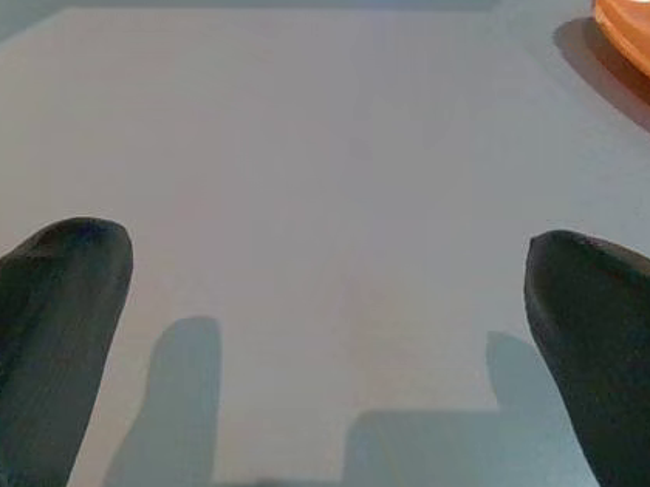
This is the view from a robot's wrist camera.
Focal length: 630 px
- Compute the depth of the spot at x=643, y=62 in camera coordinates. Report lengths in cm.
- The depth of the spot at x=643, y=62 is 28.7 centimetres.
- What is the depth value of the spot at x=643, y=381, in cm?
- From the lens, the spot at x=643, y=381 is about 7.6 centimetres away.
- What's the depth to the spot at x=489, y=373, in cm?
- Relative to the camera, the spot at x=489, y=373 sits at a depth of 15.7 centimetres.
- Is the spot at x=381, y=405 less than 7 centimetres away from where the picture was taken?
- No.
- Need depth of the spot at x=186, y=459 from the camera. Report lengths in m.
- The spot at x=186, y=459 appears at a camera distance of 0.130 metres.
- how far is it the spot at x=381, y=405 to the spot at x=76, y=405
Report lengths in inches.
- The real-world distance between the spot at x=381, y=405 and the spot at x=76, y=405 is approximately 3.2 inches.
